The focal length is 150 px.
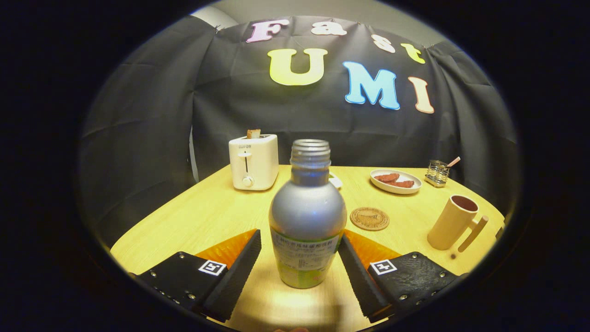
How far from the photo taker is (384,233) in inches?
8.99

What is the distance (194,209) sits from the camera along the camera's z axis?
28.8 centimetres

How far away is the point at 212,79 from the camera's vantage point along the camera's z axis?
0.574 metres

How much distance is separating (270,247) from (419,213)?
346 mm

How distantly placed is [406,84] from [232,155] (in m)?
1.049

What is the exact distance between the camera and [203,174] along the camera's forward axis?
0.752m

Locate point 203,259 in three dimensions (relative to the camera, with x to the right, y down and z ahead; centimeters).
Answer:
(-6.4, 6.7, 6.8)

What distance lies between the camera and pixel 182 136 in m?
0.594

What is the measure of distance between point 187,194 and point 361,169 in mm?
659

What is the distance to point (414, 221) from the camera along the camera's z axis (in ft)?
0.811

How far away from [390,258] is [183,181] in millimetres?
872

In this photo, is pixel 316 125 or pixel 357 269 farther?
pixel 316 125

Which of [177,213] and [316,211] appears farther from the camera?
[177,213]

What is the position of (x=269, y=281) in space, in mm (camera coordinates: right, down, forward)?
(-38, 161, 140)

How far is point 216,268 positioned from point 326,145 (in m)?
0.117

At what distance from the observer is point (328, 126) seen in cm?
69.1

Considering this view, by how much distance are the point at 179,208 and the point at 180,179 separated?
1.504 ft

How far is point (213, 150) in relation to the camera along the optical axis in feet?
2.317

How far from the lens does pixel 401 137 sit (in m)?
0.711

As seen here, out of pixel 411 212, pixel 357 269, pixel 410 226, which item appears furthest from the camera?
pixel 411 212

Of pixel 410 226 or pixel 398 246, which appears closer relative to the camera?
pixel 398 246

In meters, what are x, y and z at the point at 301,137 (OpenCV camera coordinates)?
(0.010, -0.188, 0.704)

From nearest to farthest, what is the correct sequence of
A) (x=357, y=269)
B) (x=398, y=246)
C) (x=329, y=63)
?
1. (x=357, y=269)
2. (x=398, y=246)
3. (x=329, y=63)
